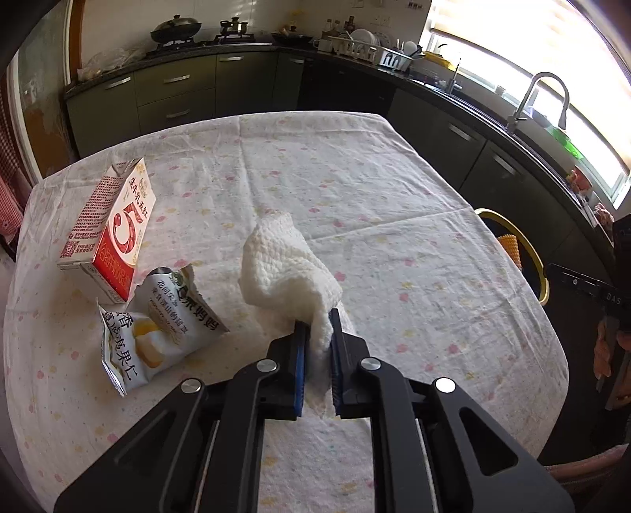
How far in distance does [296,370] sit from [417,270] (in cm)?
16.0

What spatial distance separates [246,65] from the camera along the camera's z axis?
1.02 meters

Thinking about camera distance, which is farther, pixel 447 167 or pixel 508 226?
pixel 447 167

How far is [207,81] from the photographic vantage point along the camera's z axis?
3.173 ft

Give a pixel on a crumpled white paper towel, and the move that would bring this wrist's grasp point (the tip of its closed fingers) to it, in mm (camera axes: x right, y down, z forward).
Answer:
(288, 264), offset (-11, -33, -16)

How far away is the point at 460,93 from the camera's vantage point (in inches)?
34.49

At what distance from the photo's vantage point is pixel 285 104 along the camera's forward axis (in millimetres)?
1247

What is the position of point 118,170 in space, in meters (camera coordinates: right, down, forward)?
(-0.165, -0.076, 0.146)

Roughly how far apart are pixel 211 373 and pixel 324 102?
4.074 ft

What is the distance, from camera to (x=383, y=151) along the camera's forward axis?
33.4 centimetres

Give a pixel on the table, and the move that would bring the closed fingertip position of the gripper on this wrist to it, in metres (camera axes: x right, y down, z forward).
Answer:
[355,178], offset (0.050, -0.131, 0.140)

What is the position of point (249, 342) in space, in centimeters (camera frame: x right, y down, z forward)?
(-3.9, 5.0, 14.1)

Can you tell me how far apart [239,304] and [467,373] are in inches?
7.05

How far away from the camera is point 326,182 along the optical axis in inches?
10.03

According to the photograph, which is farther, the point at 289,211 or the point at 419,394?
the point at 289,211

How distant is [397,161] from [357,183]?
11.2 cm

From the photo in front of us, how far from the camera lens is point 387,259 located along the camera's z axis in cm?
20.2

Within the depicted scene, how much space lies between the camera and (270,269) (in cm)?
11.1

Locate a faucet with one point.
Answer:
(521, 106)

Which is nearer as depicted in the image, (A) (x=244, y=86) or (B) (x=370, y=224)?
(B) (x=370, y=224)
